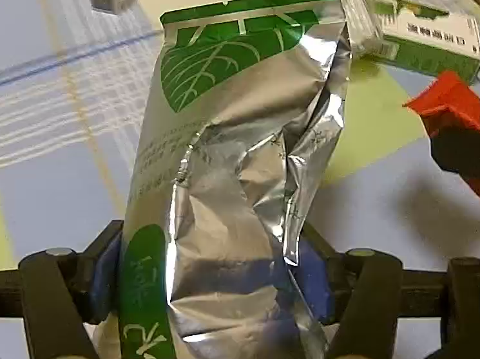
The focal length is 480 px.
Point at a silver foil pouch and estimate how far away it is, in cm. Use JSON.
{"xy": [248, 87], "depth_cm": 14.5}
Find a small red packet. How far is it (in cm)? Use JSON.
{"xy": [448, 101], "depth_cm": 18.8}
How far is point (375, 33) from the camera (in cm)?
33.7
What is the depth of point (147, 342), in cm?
10.5
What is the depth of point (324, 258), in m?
0.105
